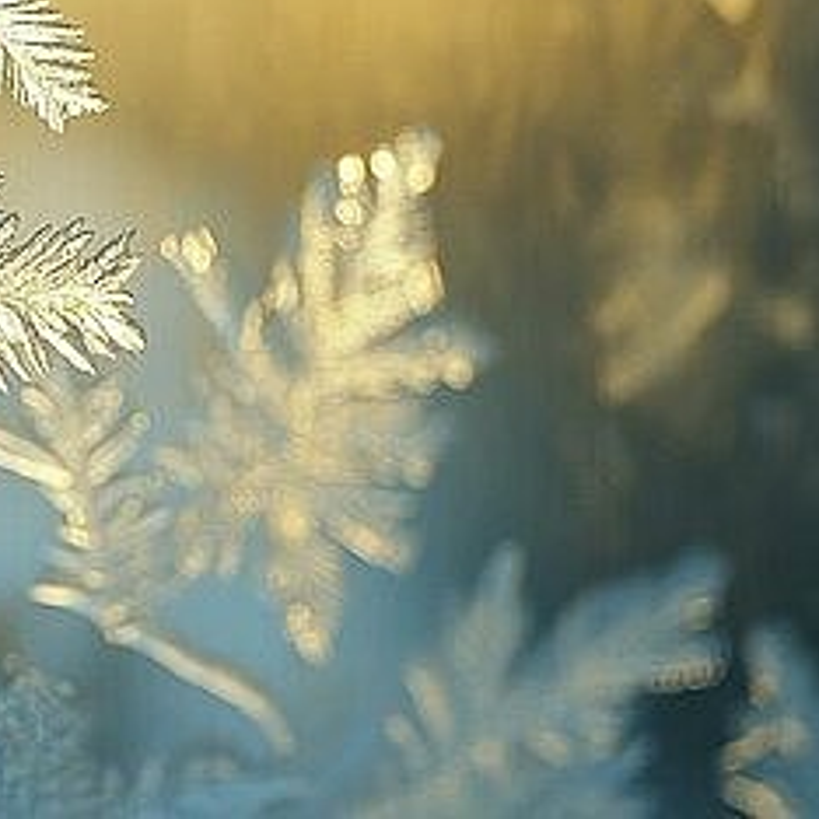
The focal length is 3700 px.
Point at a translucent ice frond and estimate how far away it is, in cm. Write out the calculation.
Location: (320, 393)
Edge pixels: (292, 638), (404, 134)
Span in pixels = sqrt((404 - 292)**2 + (638 - 134)**2) = 516 px
True span ~ 2.3 cm
Distance from the camera = focal length * true span / span in pixels = 3700 * 2.3 / 516 = 16.5 cm
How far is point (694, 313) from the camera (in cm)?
16.5
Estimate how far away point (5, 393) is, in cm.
16.6
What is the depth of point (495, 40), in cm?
16.4
